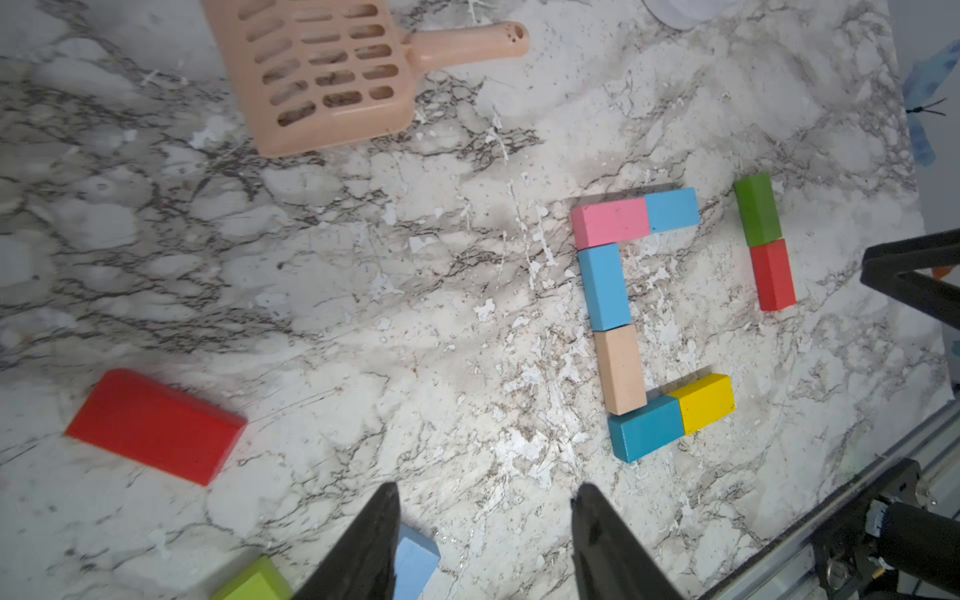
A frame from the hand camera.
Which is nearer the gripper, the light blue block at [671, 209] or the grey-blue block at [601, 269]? the grey-blue block
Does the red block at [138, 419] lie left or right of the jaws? left
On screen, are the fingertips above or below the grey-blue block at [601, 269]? below
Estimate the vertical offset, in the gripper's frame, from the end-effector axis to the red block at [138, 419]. 0.027 m down
